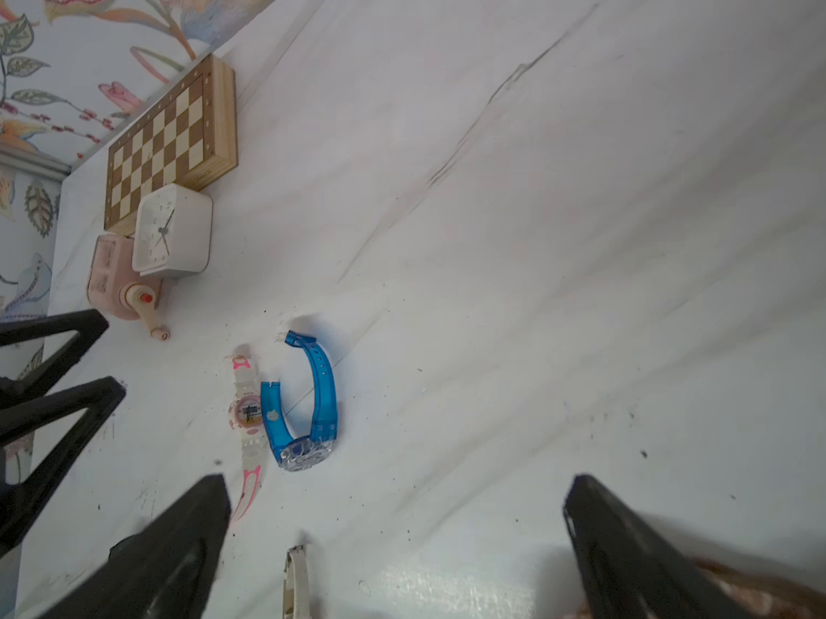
the pink watch near [246, 415] side-to-side offset from the jaws: 12.5 cm to the left
the blue watch near [323, 397] left/right of gripper: Left
the blue watch near [323, 397] forward distance from tips along the approach axis: 14.6 cm
